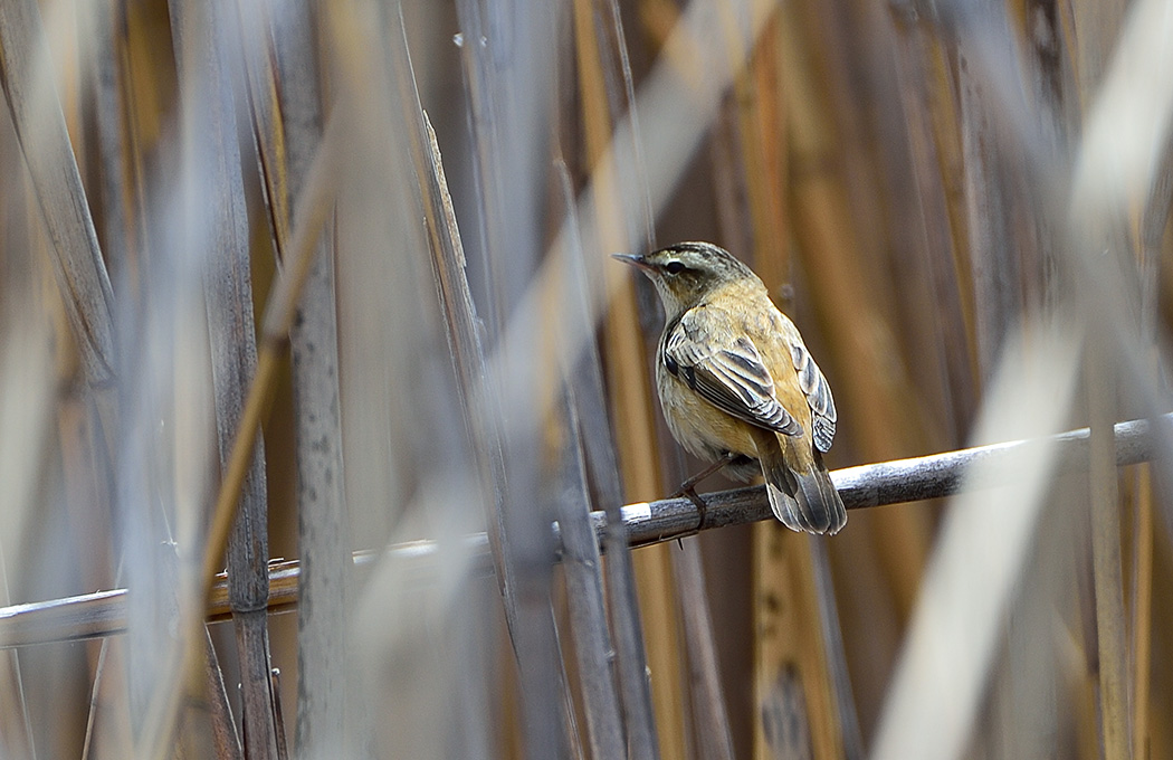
At what distance from the camera does the small brown bird at (742, 381) appear? I need it in inches.
Answer:
18.4 inches.
Quick one: is the small brown bird at (742, 381) under 3.4 inches wide?
Answer:
Yep.
